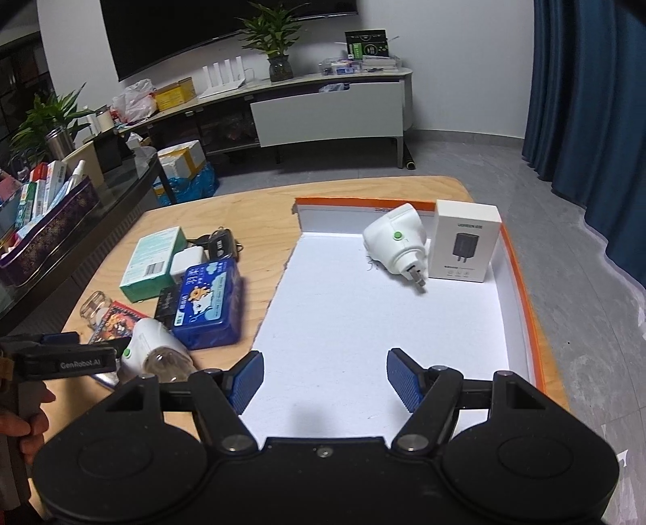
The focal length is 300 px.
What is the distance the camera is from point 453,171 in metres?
1.234

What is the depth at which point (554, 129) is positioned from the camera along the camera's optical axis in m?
0.942

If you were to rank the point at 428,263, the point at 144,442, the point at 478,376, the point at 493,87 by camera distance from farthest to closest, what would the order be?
the point at 493,87, the point at 428,263, the point at 478,376, the point at 144,442

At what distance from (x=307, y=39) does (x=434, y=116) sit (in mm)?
783

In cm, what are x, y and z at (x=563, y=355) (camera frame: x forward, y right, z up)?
(56.5, 59.9, -18.0)

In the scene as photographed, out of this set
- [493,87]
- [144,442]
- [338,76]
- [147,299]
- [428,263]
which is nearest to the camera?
[144,442]

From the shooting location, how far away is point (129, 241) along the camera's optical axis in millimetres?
429

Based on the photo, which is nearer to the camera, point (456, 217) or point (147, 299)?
point (456, 217)

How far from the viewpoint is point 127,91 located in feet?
3.469

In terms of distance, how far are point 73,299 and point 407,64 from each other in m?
1.620

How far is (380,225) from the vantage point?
27.8cm

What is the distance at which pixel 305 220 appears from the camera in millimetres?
352

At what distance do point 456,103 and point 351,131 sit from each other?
2.333 feet

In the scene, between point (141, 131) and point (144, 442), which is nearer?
point (144, 442)

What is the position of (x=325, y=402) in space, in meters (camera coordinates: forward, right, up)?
(0.216, 0.000, -0.090)

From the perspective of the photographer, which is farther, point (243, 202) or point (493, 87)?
point (493, 87)

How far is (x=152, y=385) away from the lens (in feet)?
0.249

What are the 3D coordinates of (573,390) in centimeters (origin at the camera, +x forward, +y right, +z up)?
(49.6, 58.6, -25.3)

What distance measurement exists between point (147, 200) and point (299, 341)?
1.746 ft

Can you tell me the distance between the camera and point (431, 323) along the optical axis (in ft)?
0.824

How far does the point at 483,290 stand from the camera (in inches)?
10.47

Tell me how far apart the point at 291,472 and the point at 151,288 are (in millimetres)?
331

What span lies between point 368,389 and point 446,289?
0.414 feet
